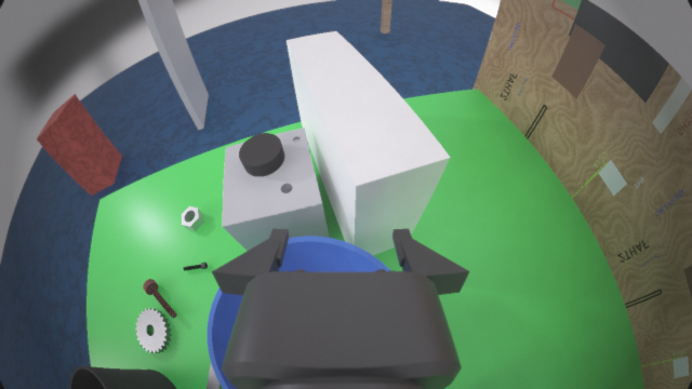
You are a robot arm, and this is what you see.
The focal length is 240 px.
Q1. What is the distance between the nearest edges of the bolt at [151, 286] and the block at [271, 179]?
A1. 11.3cm

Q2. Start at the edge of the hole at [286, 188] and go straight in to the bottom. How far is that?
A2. 0.9cm

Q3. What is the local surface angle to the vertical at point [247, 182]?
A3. 90°

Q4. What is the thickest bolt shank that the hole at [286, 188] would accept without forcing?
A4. 1.0cm

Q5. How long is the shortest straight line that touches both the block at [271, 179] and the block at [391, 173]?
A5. 0.7cm

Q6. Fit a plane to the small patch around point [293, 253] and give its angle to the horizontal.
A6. 72°

